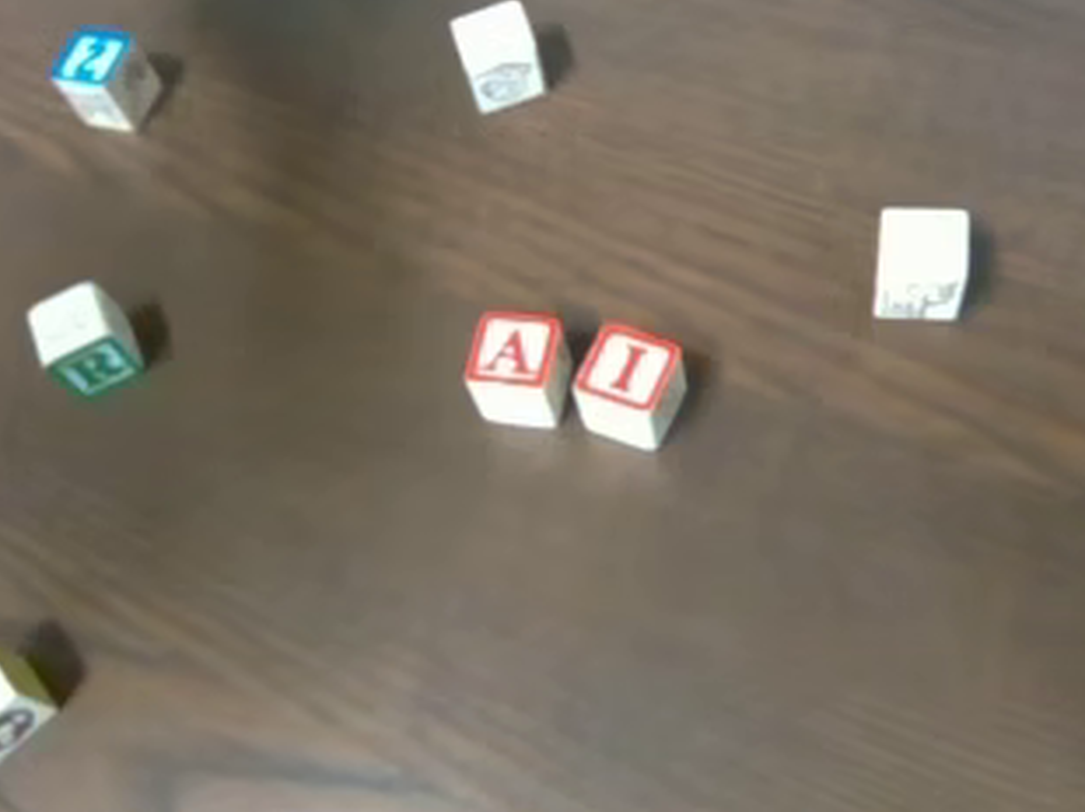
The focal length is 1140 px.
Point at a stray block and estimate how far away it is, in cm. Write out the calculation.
Pixel: (922, 232)
Endpoints: (921, 320), (927, 211)
Size in pixels = √((927 − 921)² + (320 − 211)²) = 109 px
Real size ≈ 3.8 cm
Depth = focal length × real size / size in pixels = 1140 × 3.8 / 109 = 39.7 cm
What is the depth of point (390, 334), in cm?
46.0
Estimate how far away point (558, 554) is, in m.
0.41
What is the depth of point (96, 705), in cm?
41.7
